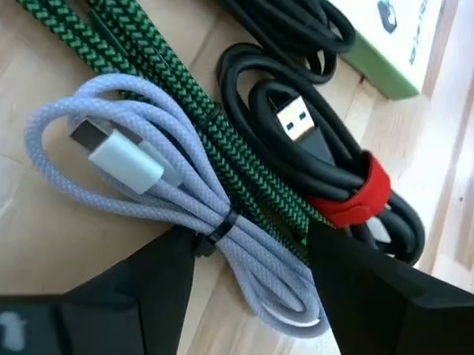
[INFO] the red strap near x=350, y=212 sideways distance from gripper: 34 mm to the right
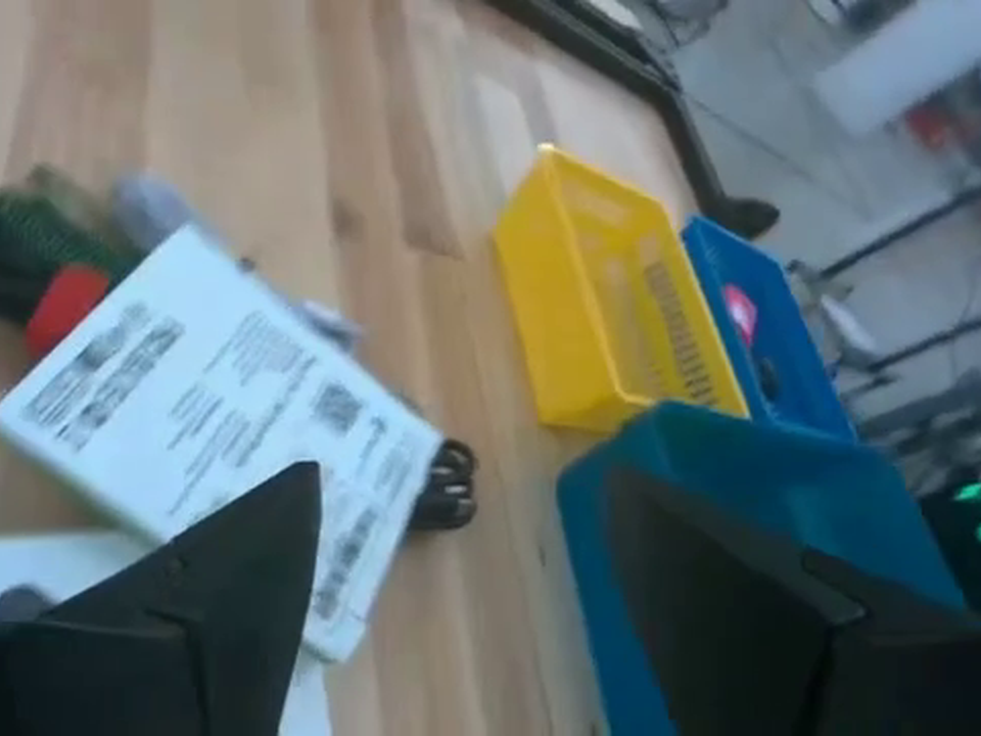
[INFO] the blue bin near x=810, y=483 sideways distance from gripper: 258 mm to the right
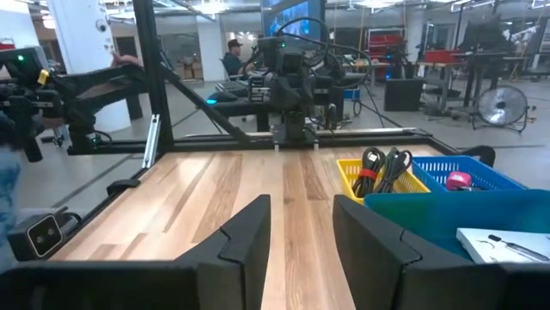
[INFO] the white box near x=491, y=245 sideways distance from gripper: 251 mm to the right
